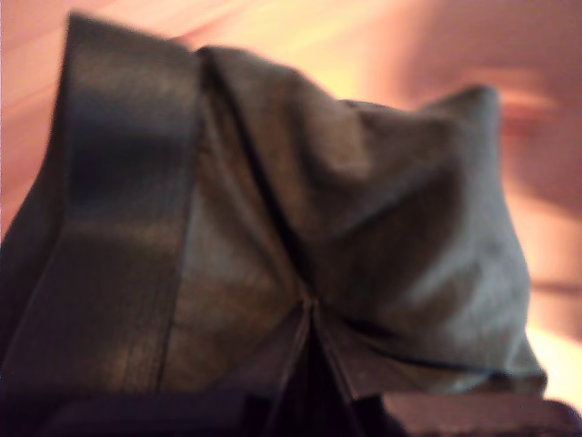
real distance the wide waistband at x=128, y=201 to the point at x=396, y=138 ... 10.9cm
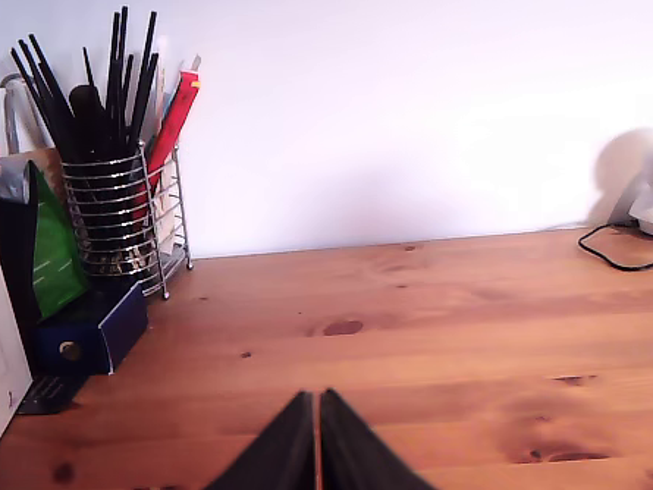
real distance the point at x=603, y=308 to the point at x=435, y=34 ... 34.8cm
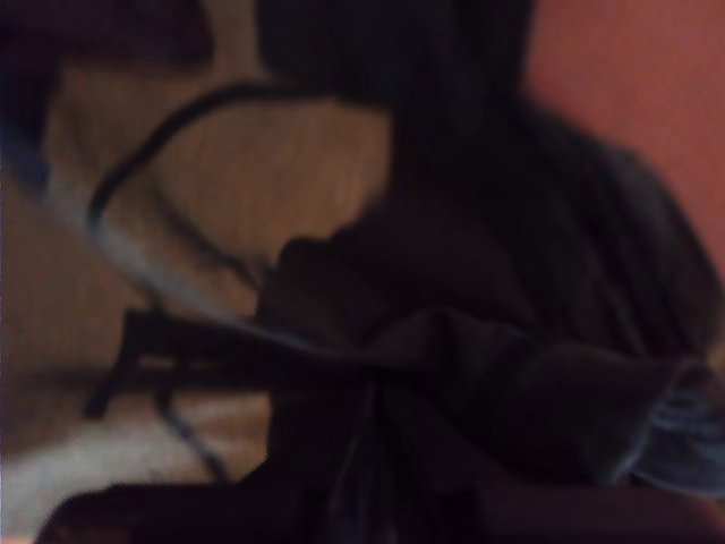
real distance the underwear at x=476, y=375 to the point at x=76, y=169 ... 12.5cm
